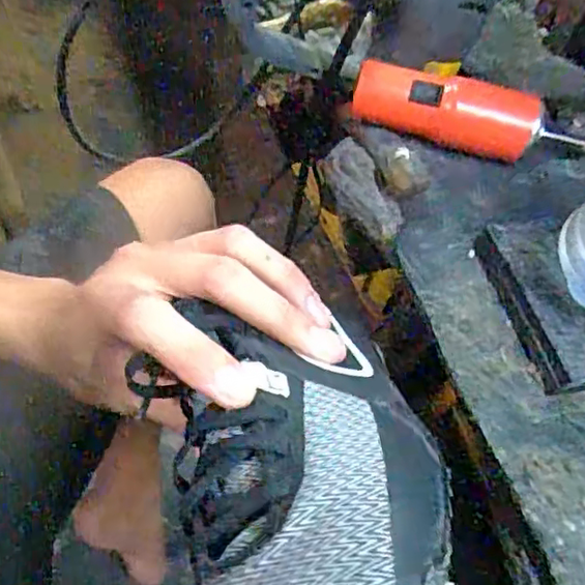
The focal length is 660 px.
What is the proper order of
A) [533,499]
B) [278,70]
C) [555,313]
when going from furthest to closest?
[278,70], [555,313], [533,499]

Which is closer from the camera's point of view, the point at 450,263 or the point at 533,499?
the point at 533,499

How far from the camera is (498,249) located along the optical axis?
43.3cm

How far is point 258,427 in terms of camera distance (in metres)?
0.224

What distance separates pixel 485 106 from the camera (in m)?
0.457

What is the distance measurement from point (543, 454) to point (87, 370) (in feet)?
0.836

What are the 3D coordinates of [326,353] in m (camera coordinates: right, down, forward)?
(0.012, 0.024, 0.263)

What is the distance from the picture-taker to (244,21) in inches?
19.72

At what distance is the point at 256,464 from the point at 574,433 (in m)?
0.246

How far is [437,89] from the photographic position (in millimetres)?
450

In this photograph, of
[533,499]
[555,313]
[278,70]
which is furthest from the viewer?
[278,70]

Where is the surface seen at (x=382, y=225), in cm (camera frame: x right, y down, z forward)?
(6.0, -4.8, 47.2)

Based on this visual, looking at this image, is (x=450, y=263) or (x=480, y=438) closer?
(x=480, y=438)

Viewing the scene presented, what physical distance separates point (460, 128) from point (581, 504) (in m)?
0.244

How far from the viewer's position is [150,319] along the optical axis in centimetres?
23.3

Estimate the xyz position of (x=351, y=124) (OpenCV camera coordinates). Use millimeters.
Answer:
(39, -122, 485)

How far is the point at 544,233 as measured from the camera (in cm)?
42.7

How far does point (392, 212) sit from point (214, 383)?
0.272 meters

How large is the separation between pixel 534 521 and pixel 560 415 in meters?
0.064

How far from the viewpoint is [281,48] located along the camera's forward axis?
53.1cm

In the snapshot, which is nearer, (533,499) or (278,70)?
(533,499)

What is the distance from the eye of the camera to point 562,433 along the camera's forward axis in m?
0.393

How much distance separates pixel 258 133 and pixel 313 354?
404 millimetres
